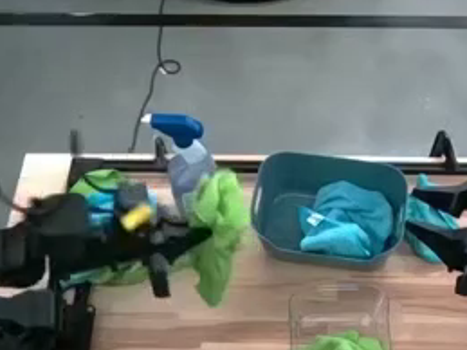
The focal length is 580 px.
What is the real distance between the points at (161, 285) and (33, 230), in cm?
16.2
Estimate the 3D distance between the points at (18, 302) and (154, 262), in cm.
32.4
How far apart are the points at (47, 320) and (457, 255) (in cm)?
63.7
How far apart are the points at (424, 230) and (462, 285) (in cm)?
8.0
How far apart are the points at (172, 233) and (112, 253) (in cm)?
8.0
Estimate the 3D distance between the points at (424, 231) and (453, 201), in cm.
7.4
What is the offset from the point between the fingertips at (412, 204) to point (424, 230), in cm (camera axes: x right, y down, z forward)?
1.0, 3.2, -2.6
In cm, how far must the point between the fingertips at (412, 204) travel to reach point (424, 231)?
4.3
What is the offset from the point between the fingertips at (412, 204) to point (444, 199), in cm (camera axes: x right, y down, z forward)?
4.4, -0.8, 1.8
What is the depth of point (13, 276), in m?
0.71
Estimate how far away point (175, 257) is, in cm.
79.1
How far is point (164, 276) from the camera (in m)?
0.71
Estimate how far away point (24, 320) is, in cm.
88.1
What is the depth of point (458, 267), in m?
0.68
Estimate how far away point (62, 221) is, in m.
0.67
